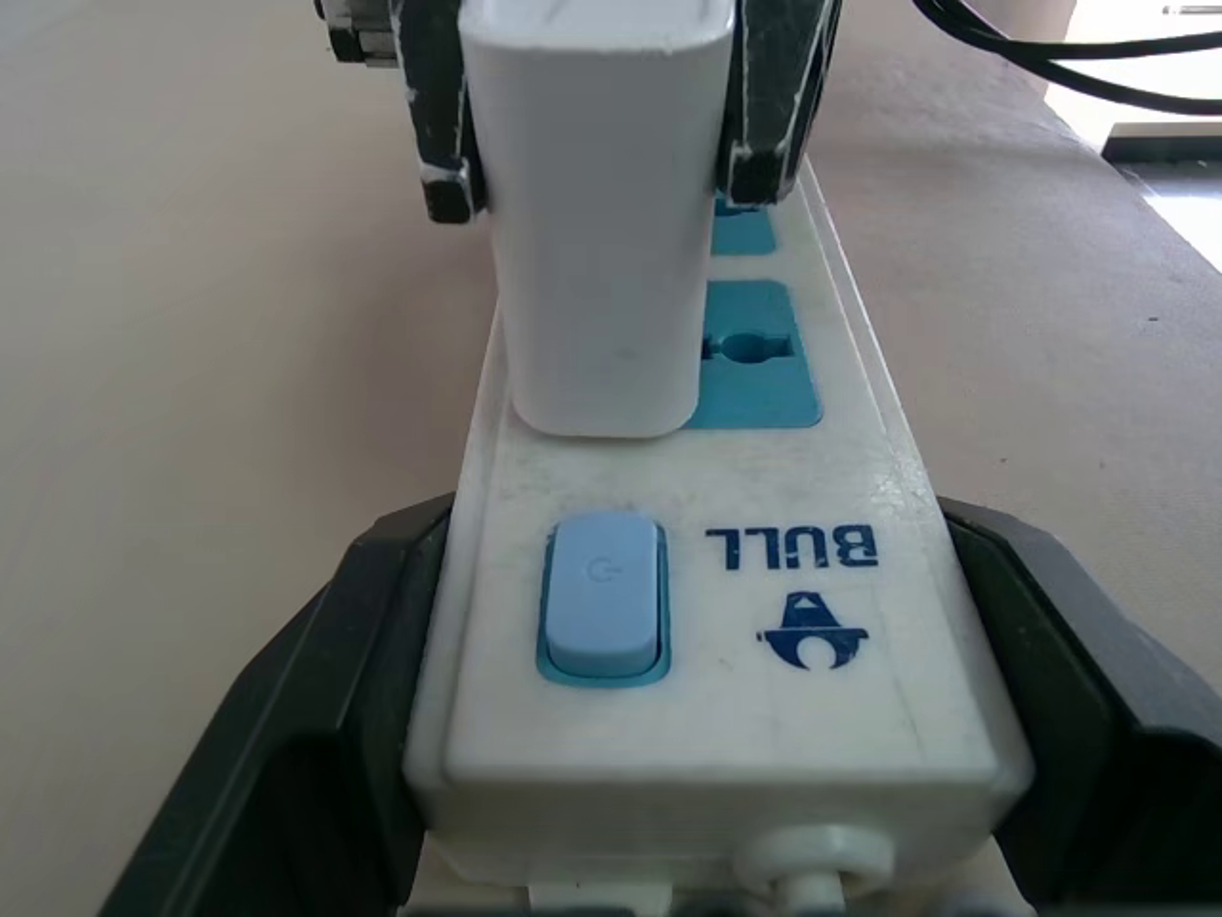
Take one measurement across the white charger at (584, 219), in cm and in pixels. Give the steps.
Real size ≈ 2.2 cm
Edges: (491, 219), (711, 219)
Size in pixels = 711 − 491 = 220 px
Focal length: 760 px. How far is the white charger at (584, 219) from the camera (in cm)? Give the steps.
Distance = focal length × real size / size in pixels = 760 × 2.2 / 220 = 7.6 cm
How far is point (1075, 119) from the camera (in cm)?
22.7
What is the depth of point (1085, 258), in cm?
17.8
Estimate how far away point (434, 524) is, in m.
0.089
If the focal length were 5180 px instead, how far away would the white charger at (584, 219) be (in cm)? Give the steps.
Distance = focal length × real size / size in pixels = 5180 × 2.2 / 220 = 51.8 cm
